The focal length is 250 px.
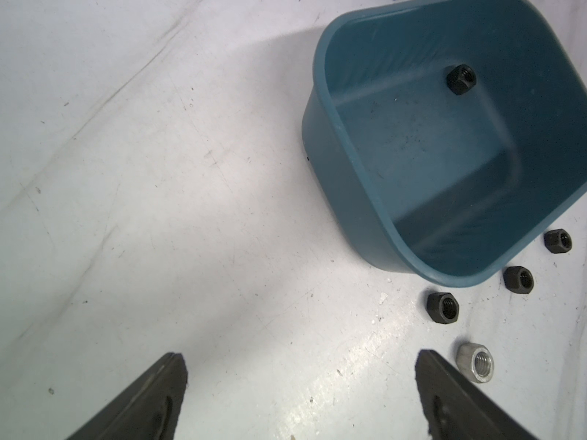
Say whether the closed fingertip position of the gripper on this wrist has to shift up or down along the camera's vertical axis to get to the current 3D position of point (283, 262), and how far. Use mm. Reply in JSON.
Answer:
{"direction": "up", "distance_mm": 23}

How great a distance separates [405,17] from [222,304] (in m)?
0.212

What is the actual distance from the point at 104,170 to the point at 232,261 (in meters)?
0.093

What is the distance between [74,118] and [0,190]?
0.171 feet

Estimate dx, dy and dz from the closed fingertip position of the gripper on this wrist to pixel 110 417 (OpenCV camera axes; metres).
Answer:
(-0.048, 0.000, -0.029)

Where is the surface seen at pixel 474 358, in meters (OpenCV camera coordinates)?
(0.138, 0.100, 0.191)

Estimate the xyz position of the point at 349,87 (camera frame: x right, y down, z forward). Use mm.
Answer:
(45, -101, 202)

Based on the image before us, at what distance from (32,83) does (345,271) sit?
0.743 feet

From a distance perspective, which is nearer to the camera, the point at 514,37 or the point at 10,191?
the point at 10,191

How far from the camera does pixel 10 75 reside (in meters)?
0.141

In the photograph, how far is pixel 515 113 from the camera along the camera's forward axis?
24.4cm

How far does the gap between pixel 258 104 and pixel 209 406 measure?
0.189 m

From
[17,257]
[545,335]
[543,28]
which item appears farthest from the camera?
[545,335]

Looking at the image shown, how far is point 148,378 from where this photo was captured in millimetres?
80

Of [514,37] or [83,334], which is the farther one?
[514,37]

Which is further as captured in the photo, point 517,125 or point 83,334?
point 517,125

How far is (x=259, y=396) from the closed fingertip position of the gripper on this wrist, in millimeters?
77

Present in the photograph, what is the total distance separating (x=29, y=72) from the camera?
0.144m

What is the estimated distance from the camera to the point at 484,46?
234 millimetres

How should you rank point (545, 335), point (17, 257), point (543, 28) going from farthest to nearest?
point (545, 335)
point (543, 28)
point (17, 257)

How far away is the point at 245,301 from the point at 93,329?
82 millimetres

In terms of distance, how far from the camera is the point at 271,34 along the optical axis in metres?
0.201

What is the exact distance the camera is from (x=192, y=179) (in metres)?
0.162

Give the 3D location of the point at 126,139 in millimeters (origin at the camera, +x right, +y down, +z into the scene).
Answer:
(-106, -47, 154)

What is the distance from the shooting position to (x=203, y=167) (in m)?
0.165

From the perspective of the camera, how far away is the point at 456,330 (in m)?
0.204

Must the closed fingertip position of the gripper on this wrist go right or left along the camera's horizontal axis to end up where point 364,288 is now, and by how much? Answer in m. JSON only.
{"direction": "right", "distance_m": 0.054}
